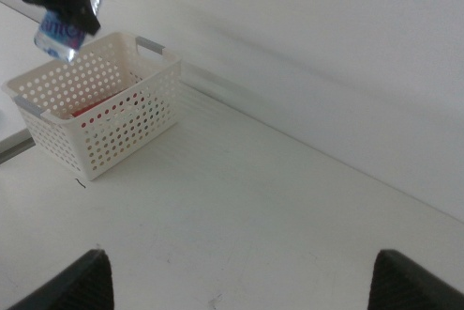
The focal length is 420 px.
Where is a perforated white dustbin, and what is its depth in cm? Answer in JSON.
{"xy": [97, 107], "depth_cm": 66.2}
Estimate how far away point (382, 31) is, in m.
0.607
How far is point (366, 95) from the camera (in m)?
0.679
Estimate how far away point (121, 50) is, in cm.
87.3
